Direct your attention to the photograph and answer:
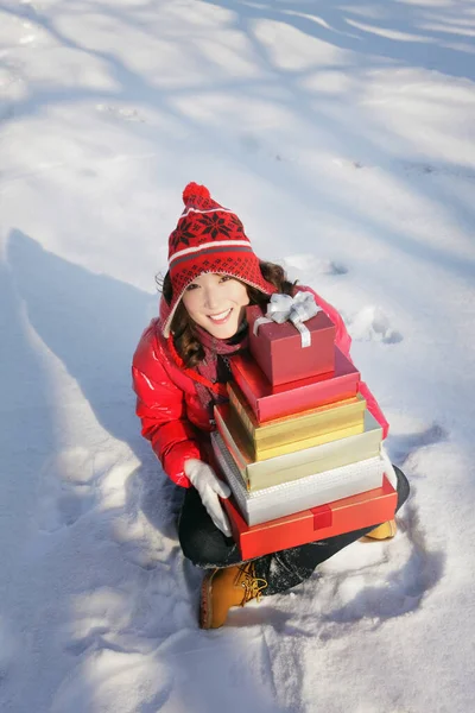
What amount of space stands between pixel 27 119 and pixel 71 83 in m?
0.66

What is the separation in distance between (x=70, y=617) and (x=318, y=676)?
56 cm

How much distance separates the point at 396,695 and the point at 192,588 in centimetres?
49

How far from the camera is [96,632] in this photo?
4.32 feet

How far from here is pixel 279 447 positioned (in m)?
1.12

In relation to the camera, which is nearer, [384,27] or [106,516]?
[106,516]

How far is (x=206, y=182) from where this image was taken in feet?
9.92

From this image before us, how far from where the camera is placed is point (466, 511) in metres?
1.47

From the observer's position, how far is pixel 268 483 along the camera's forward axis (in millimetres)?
1164

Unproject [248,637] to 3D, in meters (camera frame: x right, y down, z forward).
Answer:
(0.02, 0.59, 1.28)

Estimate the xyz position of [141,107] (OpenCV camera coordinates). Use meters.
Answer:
(-0.58, -1.51, 3.71)

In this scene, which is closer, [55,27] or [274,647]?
[274,647]

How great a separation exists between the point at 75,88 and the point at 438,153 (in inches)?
92.3

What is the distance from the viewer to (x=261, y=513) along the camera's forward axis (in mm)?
1197

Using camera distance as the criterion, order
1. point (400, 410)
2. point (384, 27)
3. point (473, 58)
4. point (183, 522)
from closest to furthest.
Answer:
point (183, 522) → point (400, 410) → point (473, 58) → point (384, 27)

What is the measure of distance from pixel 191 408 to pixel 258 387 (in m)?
0.43

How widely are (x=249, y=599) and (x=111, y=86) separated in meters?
3.61

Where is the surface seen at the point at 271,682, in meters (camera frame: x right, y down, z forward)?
(0.07, 0.64, 1.19)

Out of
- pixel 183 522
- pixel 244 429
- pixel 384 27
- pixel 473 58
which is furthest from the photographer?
pixel 384 27

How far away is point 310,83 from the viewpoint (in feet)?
13.1

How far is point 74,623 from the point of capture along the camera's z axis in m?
1.34

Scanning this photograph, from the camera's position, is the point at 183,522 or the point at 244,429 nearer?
the point at 244,429

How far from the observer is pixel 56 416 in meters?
1.90
